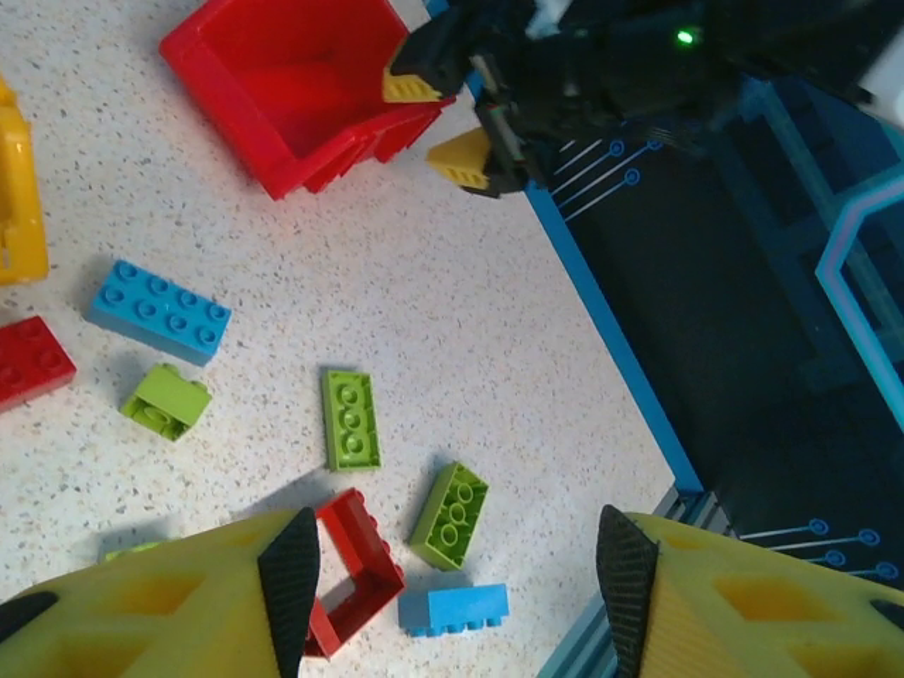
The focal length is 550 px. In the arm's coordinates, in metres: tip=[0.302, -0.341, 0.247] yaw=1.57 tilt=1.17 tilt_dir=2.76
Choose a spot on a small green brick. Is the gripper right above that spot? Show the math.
Small green brick: at (167, 403)
Where the gripper would land: (120, 618)
Offset right in the image ≈ -0.013 m, ignoring height (the point only appears right of the landing spot because of the viewpoint)
Offset up in the image ≈ 0.092 m
Image right, in the arm's axes = (cos(yaw), sin(yaw)) = (cos(1.57), sin(1.57)) = (0.001, 1.000)
Image up, in the arm's axes = (-sin(yaw), cos(yaw)) = (-1.000, 0.001)
Move = offset right × image right + offset up × image up = -0.013 × (0.001, 1.000) + 0.092 × (-1.000, 0.001) = (-0.092, -0.013) m
New position = tip + move = (0.302, -0.341) + (-0.092, -0.013) = (0.210, -0.354) m
Distance to move = √((-0.092)² + (-0.013)²) = 0.093 m
Lined up (within 0.02 m)? 0.093 ≥ 0.02, so no
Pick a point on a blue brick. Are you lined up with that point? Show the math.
Blue brick: at (136, 304)
Where the gripper would land: (120, 618)
Offset right in the image ≈ -0.040 m, ignoring height (the point only appears right of the landing spot because of the viewpoint)
Offset up in the image ≈ 0.142 m
Image right, in the arm's axes = (cos(yaw), sin(yaw)) = (cos(1.57), sin(1.57)) = (0.001, 1.000)
Image up, in the arm's axes = (-sin(yaw), cos(yaw)) = (-1.000, 0.001)
Move = offset right × image right + offset up × image up = -0.040 × (0.001, 1.000) + 0.142 × (-1.000, 0.001) = (-0.142, -0.040) m
New position = tip + move = (0.302, -0.341) + (-0.142, -0.040) = (0.160, -0.381) m
Distance to move = √((-0.142)² + (-0.040)²) = 0.148 m
Lined up (within 0.02 m)? 0.148 ≥ 0.02, so no
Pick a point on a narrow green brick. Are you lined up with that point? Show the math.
Narrow green brick: at (444, 533)
Where the gripper would land: (120, 618)
Offset right in the image ≈ 0.174 m
Offset up in the image ≈ 0.061 m
Image right, in the arm's axes = (cos(yaw), sin(yaw)) = (cos(1.57), sin(1.57)) = (0.001, 1.000)
Image up, in the arm's axes = (-sin(yaw), cos(yaw)) = (-1.000, 0.001)
Move = offset right × image right + offset up × image up = 0.174 × (0.001, 1.000) + 0.061 × (-1.000, 0.001) = (-0.061, 0.174) m
New position = tip + move = (0.302, -0.341) + (-0.061, 0.174) = (0.241, -0.167) m
Distance to move = √((-0.061)² + 0.174²) = 0.184 m
Lined up (within 0.02 m)? 0.184 ≥ 0.02, so no
